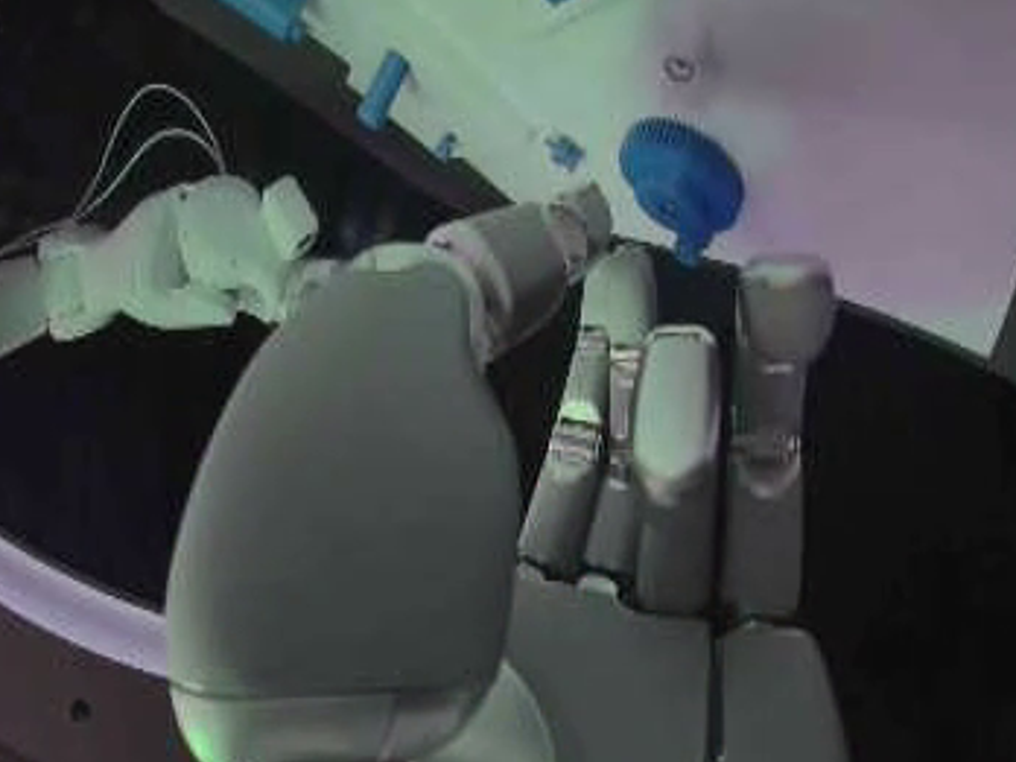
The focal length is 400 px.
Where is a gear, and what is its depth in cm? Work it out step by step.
Location: (678, 173)
Edges: (636, 122), (725, 230)
Span in the image = √((725 − 636)² + (230 − 122)²) = 140 px
True span ≈ 5.6 cm
Distance from the camera = focal length × true span / span in the image = 400 × 5.6 / 140 = 16.0 cm
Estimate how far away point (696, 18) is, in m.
0.093
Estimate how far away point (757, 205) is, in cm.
14.9
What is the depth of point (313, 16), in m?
0.227
